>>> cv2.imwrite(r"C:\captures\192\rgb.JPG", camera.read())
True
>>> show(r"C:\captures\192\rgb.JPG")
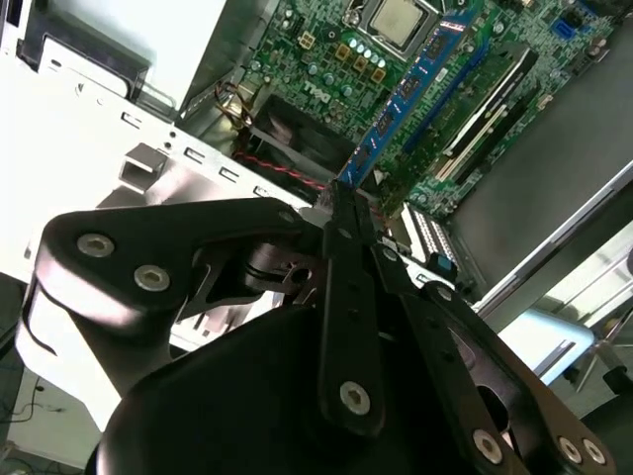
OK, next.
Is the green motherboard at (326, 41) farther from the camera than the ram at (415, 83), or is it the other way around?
the green motherboard

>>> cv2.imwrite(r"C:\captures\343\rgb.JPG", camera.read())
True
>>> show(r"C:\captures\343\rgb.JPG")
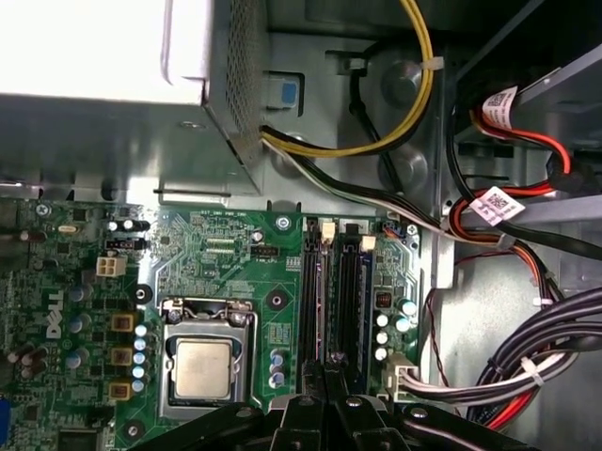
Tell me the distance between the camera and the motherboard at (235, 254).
approximately 0.208 m

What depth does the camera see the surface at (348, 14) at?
approximately 0.200 m

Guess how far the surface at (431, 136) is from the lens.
approximately 0.224 m

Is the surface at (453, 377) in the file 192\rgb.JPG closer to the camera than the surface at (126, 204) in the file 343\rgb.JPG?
yep

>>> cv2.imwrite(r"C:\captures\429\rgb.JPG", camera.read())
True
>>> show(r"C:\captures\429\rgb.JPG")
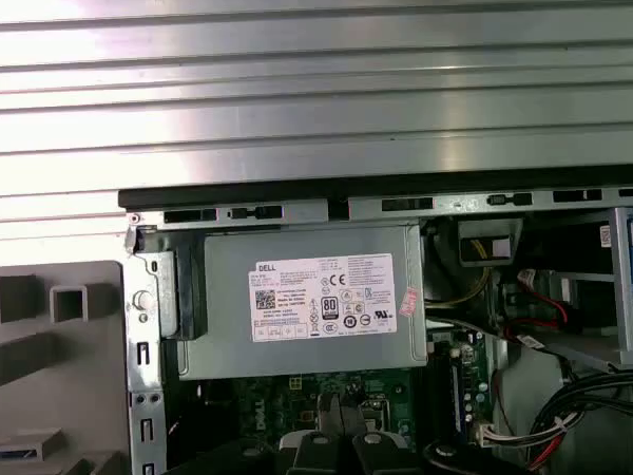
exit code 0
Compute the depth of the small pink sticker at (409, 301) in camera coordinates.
approximately 0.224 m

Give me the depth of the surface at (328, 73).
approximately 0.387 m

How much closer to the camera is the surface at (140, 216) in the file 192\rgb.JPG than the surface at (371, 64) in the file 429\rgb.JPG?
0.301 m

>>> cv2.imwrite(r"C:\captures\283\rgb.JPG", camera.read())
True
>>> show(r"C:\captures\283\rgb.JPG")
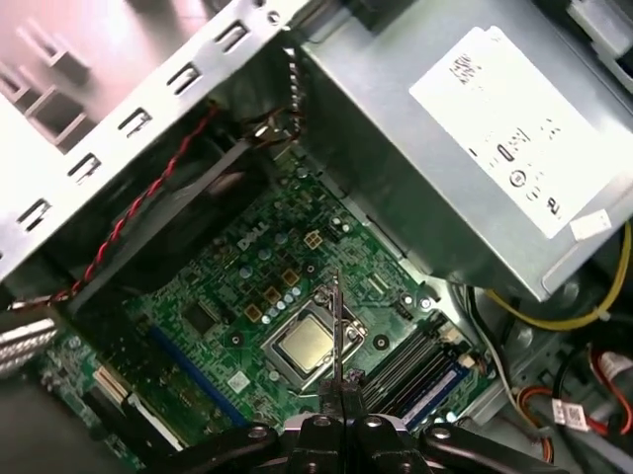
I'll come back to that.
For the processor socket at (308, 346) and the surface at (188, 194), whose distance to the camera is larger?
the processor socket at (308, 346)

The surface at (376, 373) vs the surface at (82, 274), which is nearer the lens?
the surface at (82, 274)

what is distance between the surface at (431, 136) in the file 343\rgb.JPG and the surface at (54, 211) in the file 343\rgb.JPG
approximately 0.221 m

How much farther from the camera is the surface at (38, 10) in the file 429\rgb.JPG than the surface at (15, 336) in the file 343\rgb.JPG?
0.182 m

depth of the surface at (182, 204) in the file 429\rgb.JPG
approximately 0.212 m

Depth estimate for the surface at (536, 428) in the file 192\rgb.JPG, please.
approximately 0.086 m

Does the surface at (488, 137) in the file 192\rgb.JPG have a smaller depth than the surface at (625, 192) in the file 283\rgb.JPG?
nope

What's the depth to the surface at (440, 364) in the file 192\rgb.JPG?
approximately 0.083 m

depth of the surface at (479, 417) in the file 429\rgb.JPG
approximately 0.354 m

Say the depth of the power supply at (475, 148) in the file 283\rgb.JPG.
approximately 0.148 m

